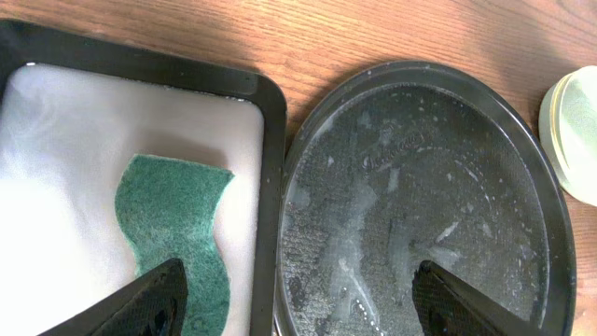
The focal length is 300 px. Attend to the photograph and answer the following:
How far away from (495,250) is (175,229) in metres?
0.319

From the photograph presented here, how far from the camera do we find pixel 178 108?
226mm

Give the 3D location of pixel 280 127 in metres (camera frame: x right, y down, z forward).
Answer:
(-0.015, -0.030, 0.222)

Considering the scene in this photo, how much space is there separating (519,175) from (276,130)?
0.997 feet

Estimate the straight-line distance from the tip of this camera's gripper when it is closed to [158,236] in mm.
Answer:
123

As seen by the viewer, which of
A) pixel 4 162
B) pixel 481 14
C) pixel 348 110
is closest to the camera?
pixel 4 162

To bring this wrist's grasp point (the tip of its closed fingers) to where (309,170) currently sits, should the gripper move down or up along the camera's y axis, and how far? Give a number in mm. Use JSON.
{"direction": "up", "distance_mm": 32}

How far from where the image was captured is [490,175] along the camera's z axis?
0.335 m

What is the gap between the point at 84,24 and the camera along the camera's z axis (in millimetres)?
216

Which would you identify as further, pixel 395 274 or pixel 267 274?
pixel 395 274

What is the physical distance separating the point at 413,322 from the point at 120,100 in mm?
300

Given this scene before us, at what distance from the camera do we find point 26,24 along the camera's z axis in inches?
6.77

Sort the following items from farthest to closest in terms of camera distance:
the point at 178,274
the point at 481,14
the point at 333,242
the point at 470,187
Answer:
the point at 481,14 > the point at 470,187 > the point at 333,242 > the point at 178,274

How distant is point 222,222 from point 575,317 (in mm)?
425

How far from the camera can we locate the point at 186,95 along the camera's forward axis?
22.9cm

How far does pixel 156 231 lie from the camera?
18.3 centimetres

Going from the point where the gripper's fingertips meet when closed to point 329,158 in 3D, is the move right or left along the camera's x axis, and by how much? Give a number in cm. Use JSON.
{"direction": "right", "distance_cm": 2.6}

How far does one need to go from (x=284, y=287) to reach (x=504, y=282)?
24.5cm

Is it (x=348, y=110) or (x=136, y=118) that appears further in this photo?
(x=348, y=110)

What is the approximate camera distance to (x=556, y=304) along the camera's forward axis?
328 millimetres

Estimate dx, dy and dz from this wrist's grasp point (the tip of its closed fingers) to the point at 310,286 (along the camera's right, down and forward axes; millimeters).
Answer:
(8, 60, 146)

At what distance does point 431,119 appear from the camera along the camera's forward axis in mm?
316

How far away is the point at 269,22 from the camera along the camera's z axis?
0.890 ft

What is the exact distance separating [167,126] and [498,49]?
1.331ft

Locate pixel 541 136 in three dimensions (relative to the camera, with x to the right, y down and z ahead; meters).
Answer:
(0.301, -0.040, 0.375)

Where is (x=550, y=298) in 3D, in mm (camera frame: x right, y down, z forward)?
(277, 144, 332)

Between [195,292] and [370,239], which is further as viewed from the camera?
[370,239]
